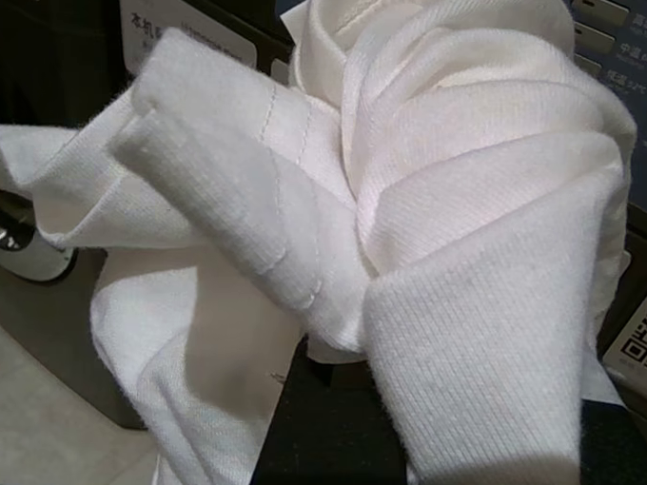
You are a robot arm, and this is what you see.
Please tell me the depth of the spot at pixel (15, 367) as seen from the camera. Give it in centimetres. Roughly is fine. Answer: It's roughly 137 centimetres from the lens.
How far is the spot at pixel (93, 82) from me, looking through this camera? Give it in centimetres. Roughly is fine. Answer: That's 72 centimetres.
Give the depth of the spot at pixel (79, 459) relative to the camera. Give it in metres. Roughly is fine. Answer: Somewhere near 1.24 metres.
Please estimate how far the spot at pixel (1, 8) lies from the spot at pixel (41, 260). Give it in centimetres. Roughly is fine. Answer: That's roughly 44 centimetres.
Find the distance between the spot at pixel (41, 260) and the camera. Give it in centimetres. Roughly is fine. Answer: Depth: 103 centimetres.
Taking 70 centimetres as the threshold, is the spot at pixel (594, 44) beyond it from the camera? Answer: no
